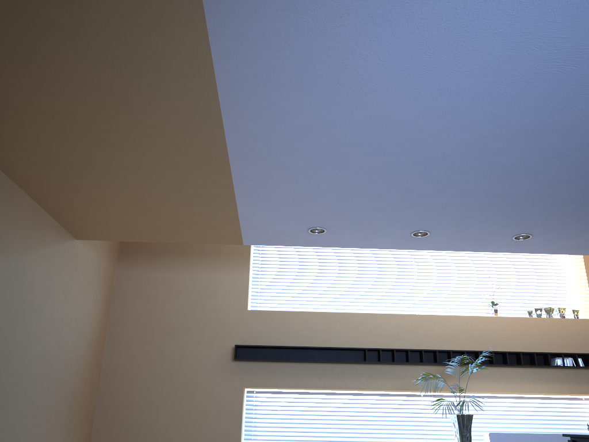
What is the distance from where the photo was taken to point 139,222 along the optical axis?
228 inches

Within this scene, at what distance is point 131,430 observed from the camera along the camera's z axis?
7.21 m

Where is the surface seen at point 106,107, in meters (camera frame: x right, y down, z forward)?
(-1.35, -0.91, 3.64)

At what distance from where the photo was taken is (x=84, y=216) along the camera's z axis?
18.5 ft

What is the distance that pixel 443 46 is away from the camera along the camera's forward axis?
299cm

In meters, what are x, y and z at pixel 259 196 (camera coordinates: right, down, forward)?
(-0.34, -0.38, 5.05)

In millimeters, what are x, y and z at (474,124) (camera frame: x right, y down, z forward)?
(1326, -810, 3762)

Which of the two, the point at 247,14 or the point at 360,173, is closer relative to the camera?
the point at 247,14

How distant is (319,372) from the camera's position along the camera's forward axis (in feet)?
24.9

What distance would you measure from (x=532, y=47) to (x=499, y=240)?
353 centimetres

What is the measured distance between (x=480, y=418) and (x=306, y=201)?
492 centimetres

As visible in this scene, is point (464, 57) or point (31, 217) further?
point (31, 217)

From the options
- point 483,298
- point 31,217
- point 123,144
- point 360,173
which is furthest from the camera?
point 483,298

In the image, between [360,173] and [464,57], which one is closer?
[464,57]

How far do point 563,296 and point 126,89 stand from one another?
7.84 meters

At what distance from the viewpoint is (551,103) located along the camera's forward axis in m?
3.50

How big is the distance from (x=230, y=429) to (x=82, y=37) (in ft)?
19.1

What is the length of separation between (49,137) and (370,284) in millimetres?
5660

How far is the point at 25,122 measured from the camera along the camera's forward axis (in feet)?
12.6

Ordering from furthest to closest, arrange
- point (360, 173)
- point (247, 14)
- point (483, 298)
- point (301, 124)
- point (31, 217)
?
point (483, 298)
point (31, 217)
point (360, 173)
point (301, 124)
point (247, 14)

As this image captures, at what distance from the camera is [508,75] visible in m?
3.23

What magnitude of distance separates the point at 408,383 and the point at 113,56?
6.22 m

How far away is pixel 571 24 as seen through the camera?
281 centimetres
